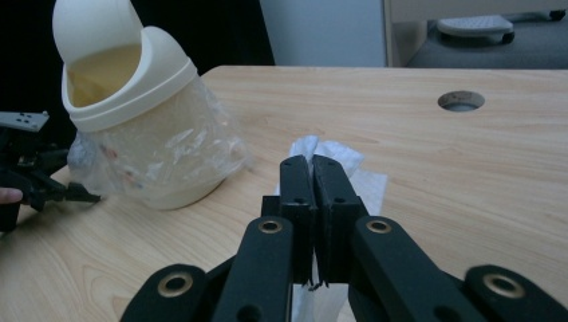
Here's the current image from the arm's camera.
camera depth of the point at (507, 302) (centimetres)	5.0
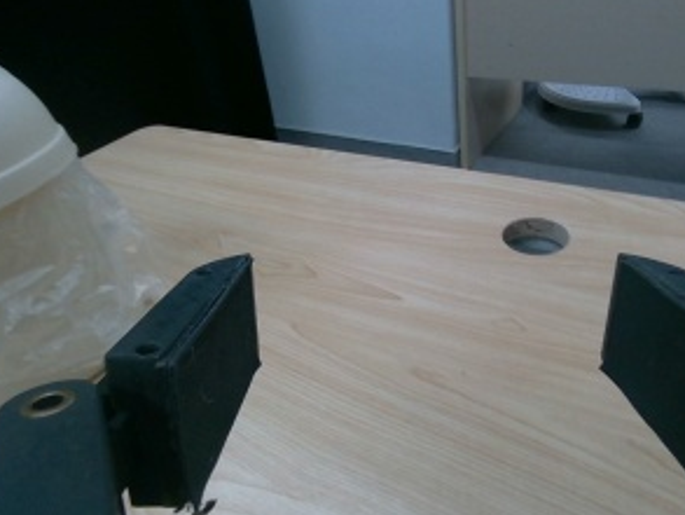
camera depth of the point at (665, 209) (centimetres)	37.8
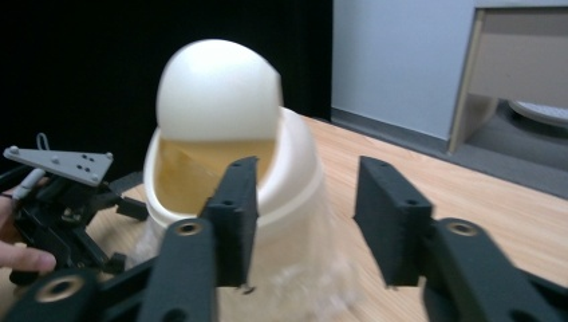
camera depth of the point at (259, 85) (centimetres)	17.4
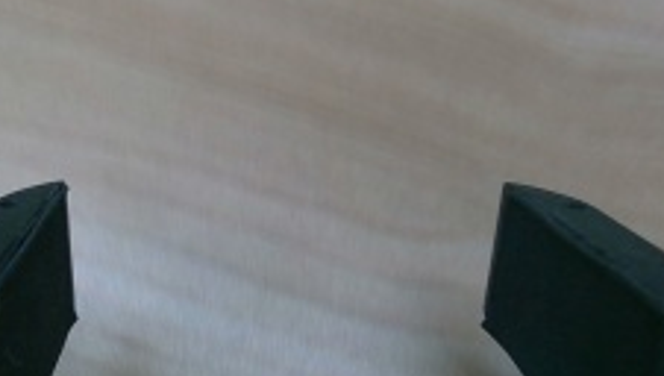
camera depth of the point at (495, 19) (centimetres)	15.9
